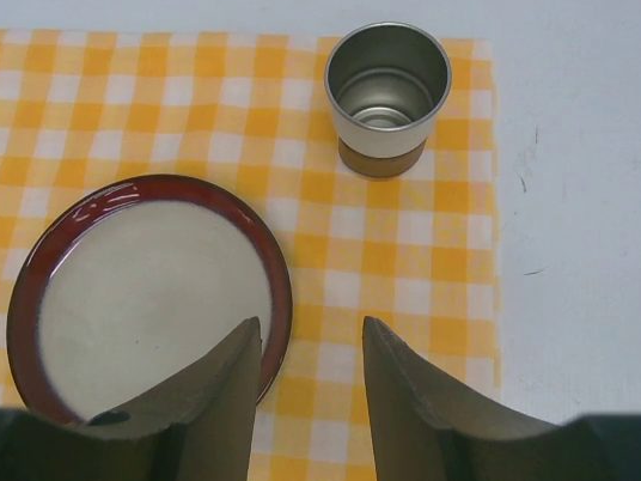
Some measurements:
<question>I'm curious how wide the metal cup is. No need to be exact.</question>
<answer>7cm.</answer>
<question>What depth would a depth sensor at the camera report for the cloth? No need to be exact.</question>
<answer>39cm.</answer>
